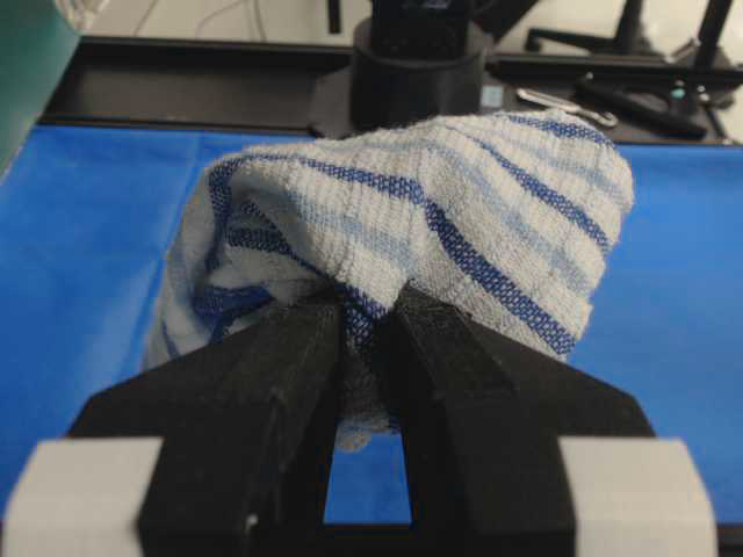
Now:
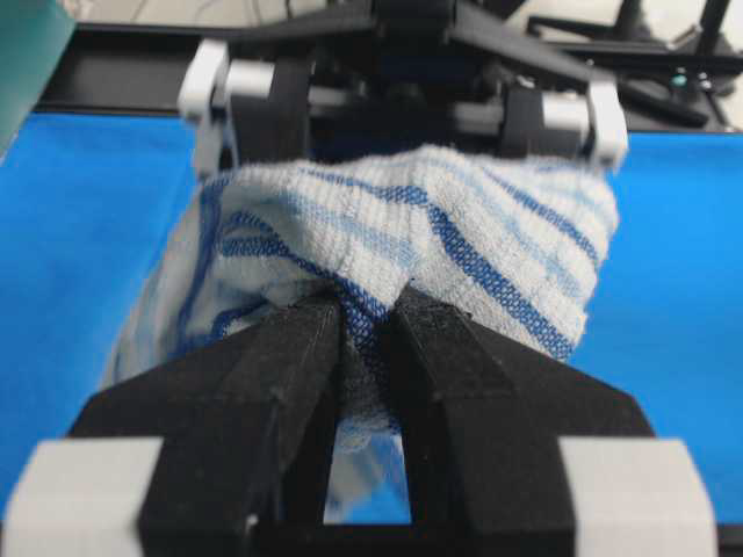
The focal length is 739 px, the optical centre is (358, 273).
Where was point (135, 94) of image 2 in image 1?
[137, 106]
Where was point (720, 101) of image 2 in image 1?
[719, 114]
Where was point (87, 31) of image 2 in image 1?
[91, 45]
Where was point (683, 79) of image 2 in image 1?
[681, 92]
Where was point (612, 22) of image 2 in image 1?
[612, 34]
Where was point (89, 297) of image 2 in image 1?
[90, 306]
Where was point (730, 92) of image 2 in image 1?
[730, 104]
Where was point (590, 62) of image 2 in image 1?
[589, 75]
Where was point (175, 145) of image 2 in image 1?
[177, 156]
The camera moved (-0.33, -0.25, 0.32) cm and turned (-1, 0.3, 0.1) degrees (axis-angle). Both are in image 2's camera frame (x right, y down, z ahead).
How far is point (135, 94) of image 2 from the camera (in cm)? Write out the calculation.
In image 1: (137, 106)
Lens distortion: small
With the camera's turn undone = (137, 106) rotated by (1, -0.3, -0.1) degrees = (132, 93)
Disparity in x = 132 − 135 = -3 px, too small to triangulate
Depth by eye ≈ 78.6 cm
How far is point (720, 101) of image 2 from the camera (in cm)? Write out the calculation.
In image 1: (719, 114)
Lens distortion: small
With the camera's turn undone = (719, 114) rotated by (1, -0.3, -0.1) degrees = (715, 100)
Disparity in x = 715 − 720 = -5 px, too small to triangulate
Depth by eye ≈ 79.7 cm
